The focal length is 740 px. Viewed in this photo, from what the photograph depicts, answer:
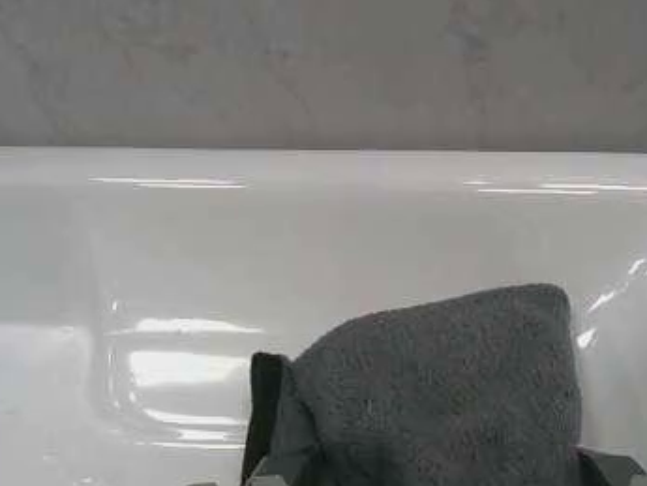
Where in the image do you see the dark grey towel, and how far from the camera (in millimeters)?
(447, 361), 206 millimeters

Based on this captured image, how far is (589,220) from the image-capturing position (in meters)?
0.250

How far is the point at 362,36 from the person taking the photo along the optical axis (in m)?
0.254

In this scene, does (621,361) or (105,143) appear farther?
(105,143)

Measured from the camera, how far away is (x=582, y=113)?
10.26 inches

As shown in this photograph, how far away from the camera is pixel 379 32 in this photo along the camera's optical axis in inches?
9.95

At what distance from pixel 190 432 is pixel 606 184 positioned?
171 mm

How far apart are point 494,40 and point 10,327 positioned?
0.717 feet

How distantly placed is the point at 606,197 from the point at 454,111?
0.063 metres

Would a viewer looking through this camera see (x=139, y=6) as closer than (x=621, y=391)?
No

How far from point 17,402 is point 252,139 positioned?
13.2cm

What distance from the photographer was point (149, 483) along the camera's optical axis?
0.249 m

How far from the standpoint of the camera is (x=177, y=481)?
247 millimetres

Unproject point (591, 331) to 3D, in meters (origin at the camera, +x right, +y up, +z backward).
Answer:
(0.092, -0.030, -0.240)

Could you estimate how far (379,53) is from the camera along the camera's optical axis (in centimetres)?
25.7

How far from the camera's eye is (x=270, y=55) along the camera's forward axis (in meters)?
0.262

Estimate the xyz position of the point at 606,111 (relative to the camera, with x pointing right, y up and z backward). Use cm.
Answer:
(10.3, 4.8, -25.9)

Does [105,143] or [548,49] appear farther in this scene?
[105,143]
